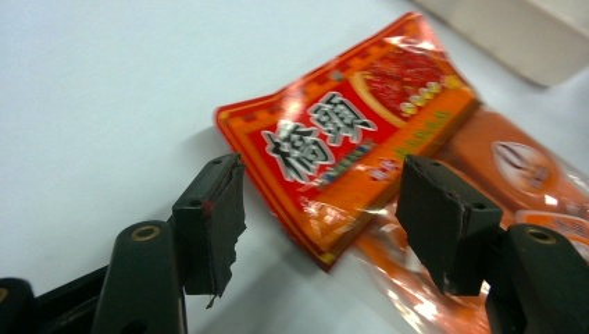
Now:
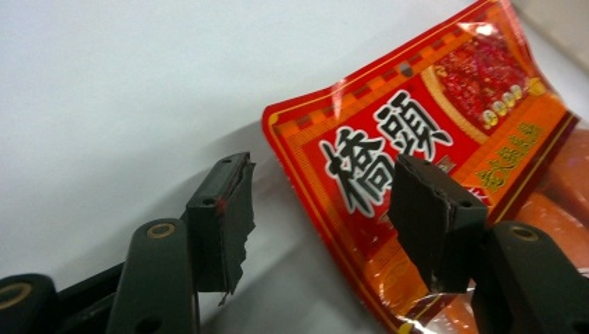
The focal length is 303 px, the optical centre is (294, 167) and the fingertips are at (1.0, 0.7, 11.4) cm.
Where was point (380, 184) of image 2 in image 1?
[312, 160]
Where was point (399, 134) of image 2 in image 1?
[329, 124]
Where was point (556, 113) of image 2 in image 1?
[463, 101]
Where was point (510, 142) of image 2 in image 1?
[424, 125]
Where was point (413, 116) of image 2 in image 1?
[342, 110]
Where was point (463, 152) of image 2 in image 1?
[383, 134]
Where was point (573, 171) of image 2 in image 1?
[472, 144]
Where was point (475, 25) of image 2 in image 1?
[398, 38]
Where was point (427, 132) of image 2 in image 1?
[353, 121]
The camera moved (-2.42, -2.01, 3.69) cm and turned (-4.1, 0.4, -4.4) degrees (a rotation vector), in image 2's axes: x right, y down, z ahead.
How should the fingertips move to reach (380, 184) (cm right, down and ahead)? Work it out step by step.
Match in image 1: (312, 160)
Lens distortion: small
Corrected for the turn = (312, 160) rotated by (4.1, -0.4, 4.4) degrees = (311, 140)
Parallax in x = 311 - 380 = -69 px
Pixels from centre = 311 - 294 = 17 px
Depth = (focal length * move right - pixels from centre * move ahead) / parallax = (303 * (-2.42) - 17 * 3.69) / (-69) = (-733.26 - 62.73) / (-69) = -795.99 / (-69) = 11.5 cm
Right of the camera = (x - centre x) * depth / focal length = (380 - 294) * 11.5 / 303 = 3.3 cm
Down from the camera = (y - centre y) * depth / focal length = (184 - 167) * 11.5 / 303 = 0.6 cm
Offset = (right, down, depth) - fingertips = (3.3, 0.6, 11.5) - (1.0, 0.7, 11.4) = (2.3, -0.1, 0.1) cm
Would the fingertips close on that exact spot? maybe
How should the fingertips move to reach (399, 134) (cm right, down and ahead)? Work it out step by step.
Match in image 1: (329, 124)
Lens distortion: small
Corrected for the turn = (329, 124) rotated by (4.1, -0.4, 4.4) degrees = (331, 104)
Parallax in x = 331 - 399 = -68 px
Pixels from centre = 331 - 294 = 37 px
Depth = (focal length * move right - pixels from centre * move ahead) / parallax = (303 * (-2.42) - 37 * 3.69) / (-68) = (-733.26 - 136.53) / (-68) = -869.79 / (-68) = 12.8 cm
Right of the camera = (x - centre x) * depth / focal length = (399 - 294) * 12.8 / 303 = 4.4 cm
Down from the camera = (y - centre y) * depth / focal length = (134 - 167) * 12.8 / 303 = -1.4 cm
Offset = (right, down, depth) - fingertips = (4.4, -1.4, 12.8) - (1.0, 0.7, 11.4) = (3.4, -2.1, 1.4) cm
Would the fingertips close on that exact spot? no
